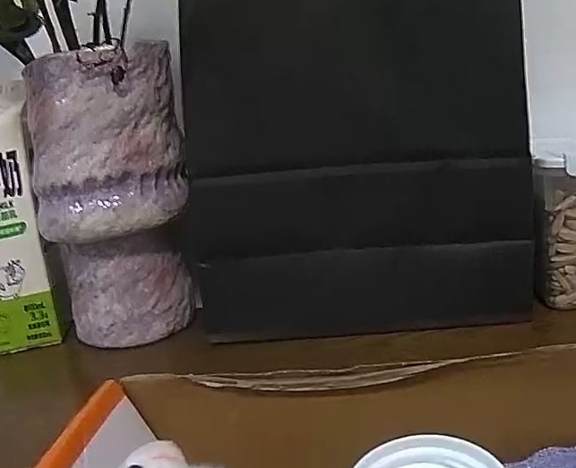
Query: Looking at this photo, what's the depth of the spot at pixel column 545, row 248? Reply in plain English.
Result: 48.3 centimeters or so.
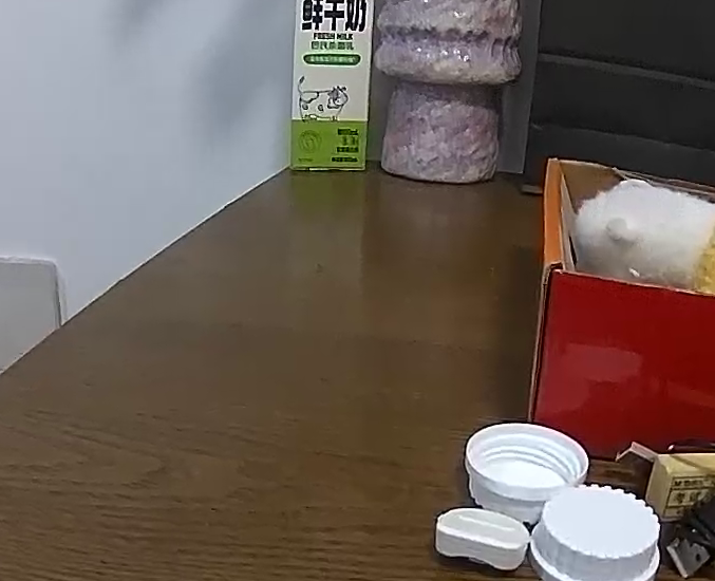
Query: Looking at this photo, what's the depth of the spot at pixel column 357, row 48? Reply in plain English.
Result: 71.1 centimeters or so.
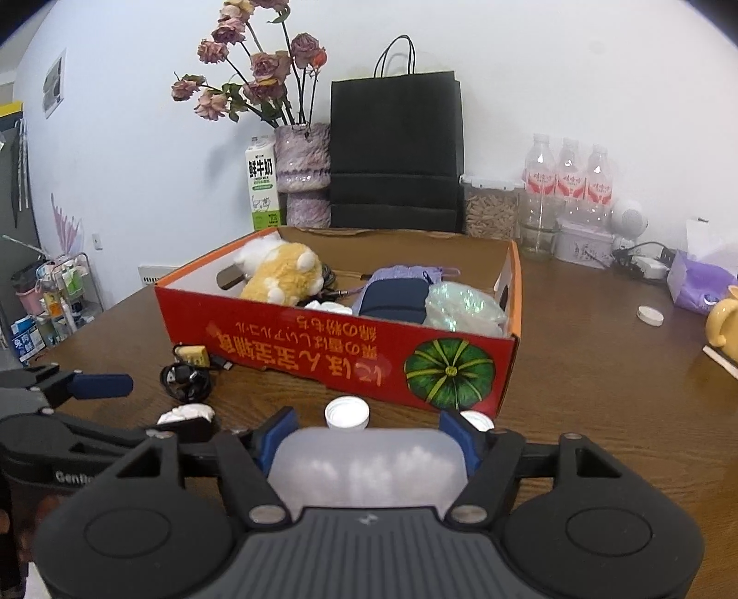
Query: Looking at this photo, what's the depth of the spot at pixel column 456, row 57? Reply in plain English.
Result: 51.3 centimeters or so.
